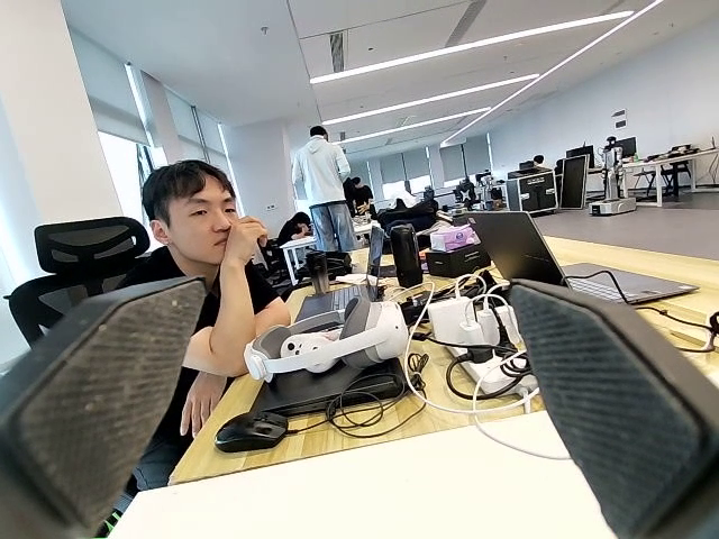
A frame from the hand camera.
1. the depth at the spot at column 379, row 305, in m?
The spot at column 379, row 305 sits about 0.621 m away.
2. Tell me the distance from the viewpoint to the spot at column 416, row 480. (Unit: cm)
About 36.3 cm from the camera.
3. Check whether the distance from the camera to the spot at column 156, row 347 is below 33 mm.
no
